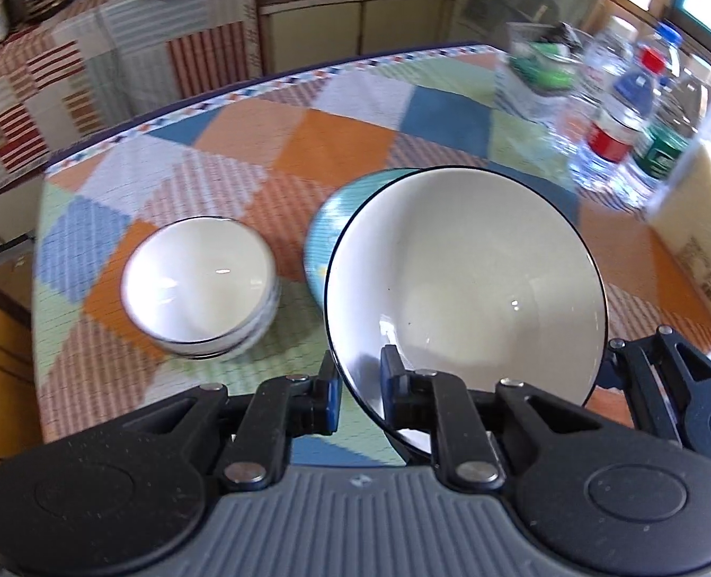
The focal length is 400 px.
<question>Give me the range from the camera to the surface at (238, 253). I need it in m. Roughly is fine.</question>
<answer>0.31 m</answer>
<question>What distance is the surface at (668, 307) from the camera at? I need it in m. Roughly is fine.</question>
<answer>0.36 m</answer>
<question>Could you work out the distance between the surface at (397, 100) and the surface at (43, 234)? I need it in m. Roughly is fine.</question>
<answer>0.52 m</answer>
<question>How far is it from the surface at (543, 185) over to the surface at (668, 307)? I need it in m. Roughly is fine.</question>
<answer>0.22 m</answer>
